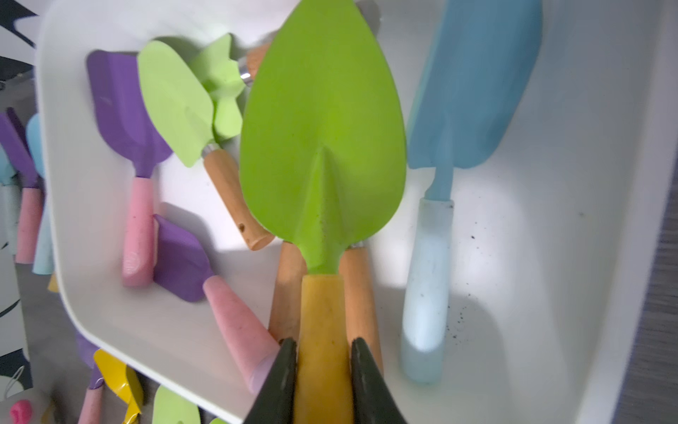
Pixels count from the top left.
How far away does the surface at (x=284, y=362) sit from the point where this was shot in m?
I'd say 0.067 m.
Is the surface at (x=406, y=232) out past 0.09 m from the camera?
Yes.
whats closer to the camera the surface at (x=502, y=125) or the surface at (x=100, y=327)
the surface at (x=502, y=125)
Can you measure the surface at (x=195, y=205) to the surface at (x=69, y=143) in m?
It comes to 0.108 m.
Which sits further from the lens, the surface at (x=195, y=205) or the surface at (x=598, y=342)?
That's the surface at (x=195, y=205).
